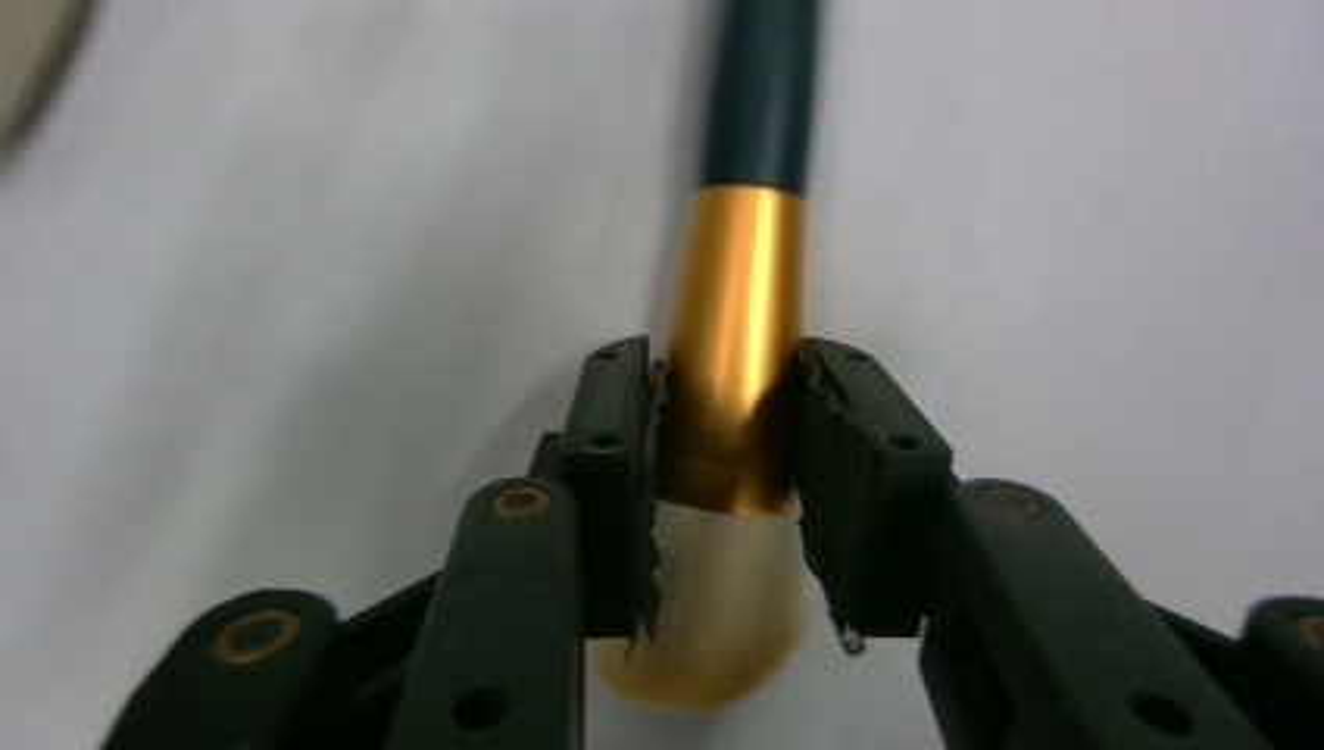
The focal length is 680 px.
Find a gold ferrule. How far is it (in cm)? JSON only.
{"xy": [729, 417], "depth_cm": 9.0}
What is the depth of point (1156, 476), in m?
0.111
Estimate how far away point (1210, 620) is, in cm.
11.3
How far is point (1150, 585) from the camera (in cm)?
11.3
